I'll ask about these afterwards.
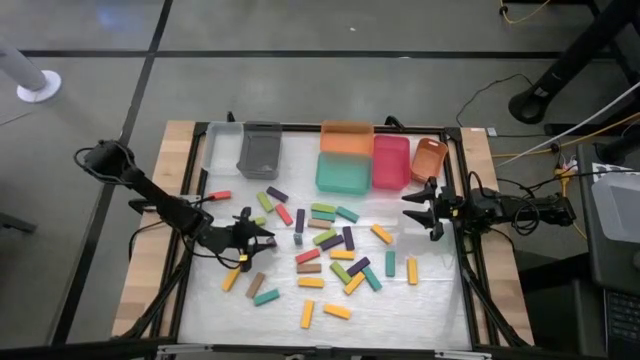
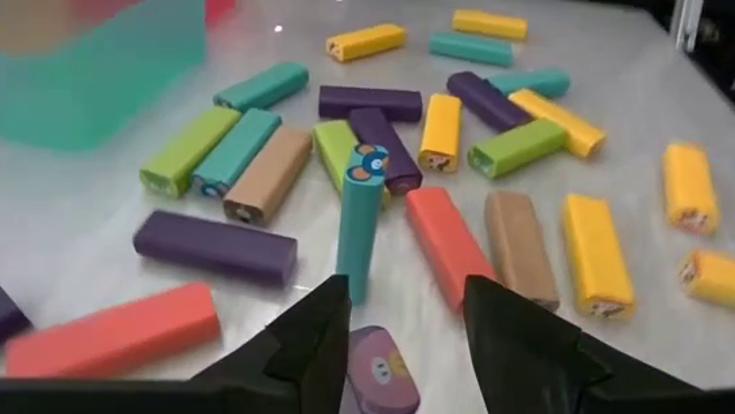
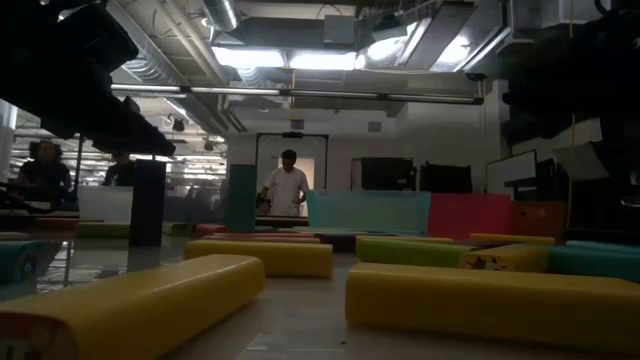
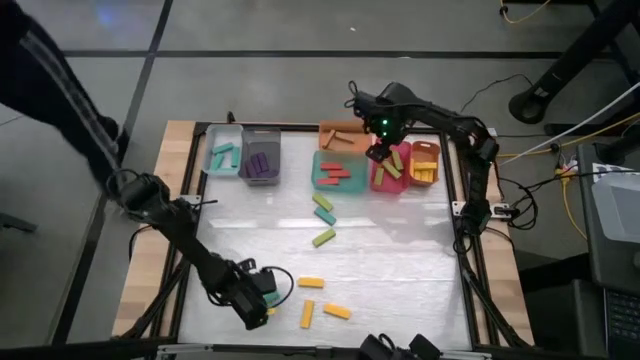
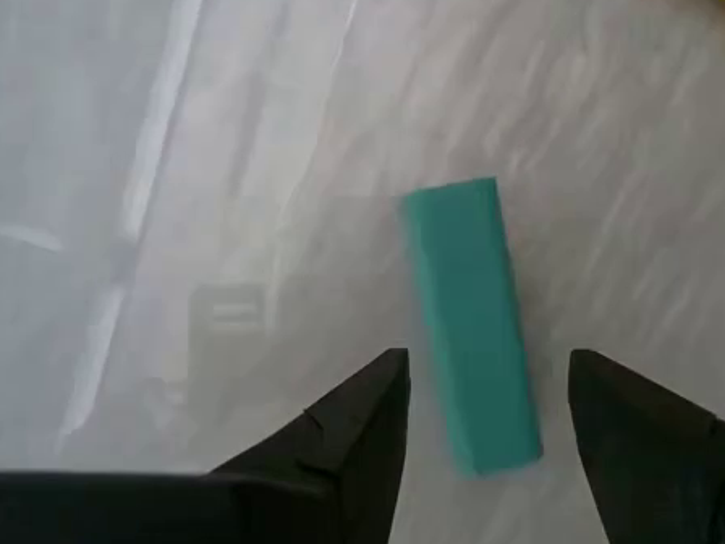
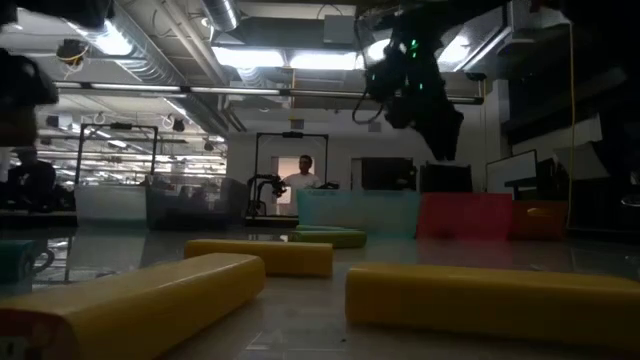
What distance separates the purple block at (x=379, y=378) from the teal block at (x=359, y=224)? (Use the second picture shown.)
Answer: 2.9 in
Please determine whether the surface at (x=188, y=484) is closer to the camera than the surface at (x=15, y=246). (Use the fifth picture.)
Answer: yep
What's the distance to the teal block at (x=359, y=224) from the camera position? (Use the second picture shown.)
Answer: 6.7 in
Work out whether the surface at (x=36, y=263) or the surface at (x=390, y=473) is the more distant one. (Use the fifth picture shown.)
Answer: the surface at (x=36, y=263)
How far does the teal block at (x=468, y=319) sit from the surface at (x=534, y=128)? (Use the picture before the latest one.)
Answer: 2.3 in
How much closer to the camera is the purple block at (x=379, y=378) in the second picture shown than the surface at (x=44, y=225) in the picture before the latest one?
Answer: 1.5 in
